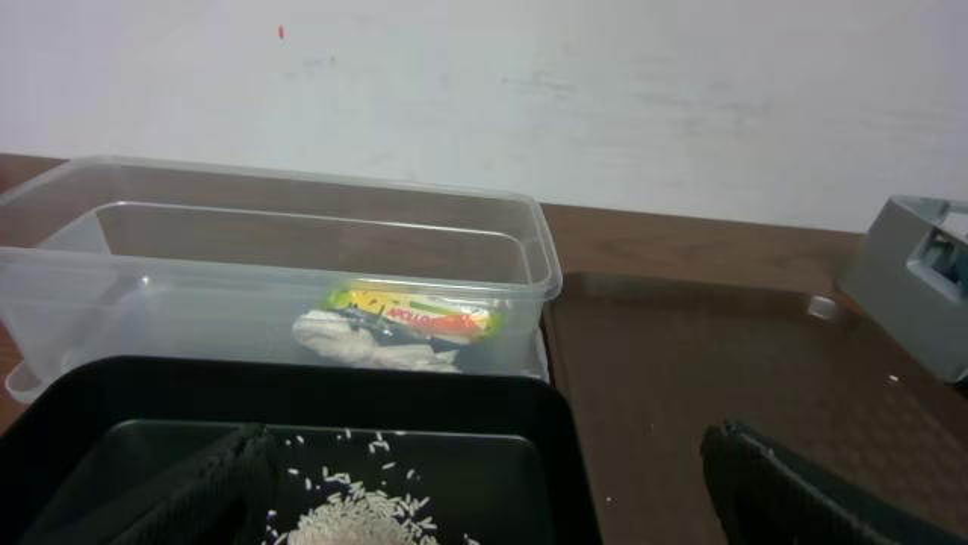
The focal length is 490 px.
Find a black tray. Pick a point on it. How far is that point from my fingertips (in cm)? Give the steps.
Where the fingertips would meet: pixel (483, 447), depth: about 9.5 cm
Black tray: pixel (132, 411), depth: about 27.9 cm
Forward = object depth - fingertip depth = 27.9 - 9.5 = 18.4 cm
Right of the fingertips: about -20.3 cm
Down from the fingertips: about 4.5 cm
Straight-line distance = sqrt(forward^2 + right^2 + down^2) = sqrt(18.4^2 + (-20.3)^2 + 4.5^2) = 27.8 cm
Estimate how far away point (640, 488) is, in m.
0.279
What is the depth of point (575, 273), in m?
0.456
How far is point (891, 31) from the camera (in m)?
0.526
